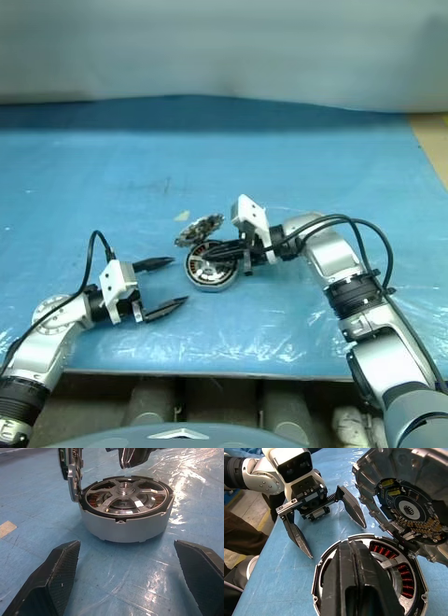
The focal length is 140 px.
(1) Work out how far the surface at (217,488) is from the housing @ (124,523). [metres] A rough figure will do.
Solution: 0.19 m.
(2) how far away is the rotor @ (126,495) from the crinkled plastic sheet @ (181,490)
[metres] A rough figure will do.
Solution: 0.13 m.
(3) How far do you reckon the surface at (116,505) is from the surface at (202,610)? [metres] A rough figure will do.
Solution: 0.09 m.
(4) is the surface at (138,573) closer than 0.3 m to the camera
Solution: Yes.
(5) Measured from the camera, is the crinkled plastic sheet @ (181,490) farther than the surface at (116,505)?
Solution: Yes.
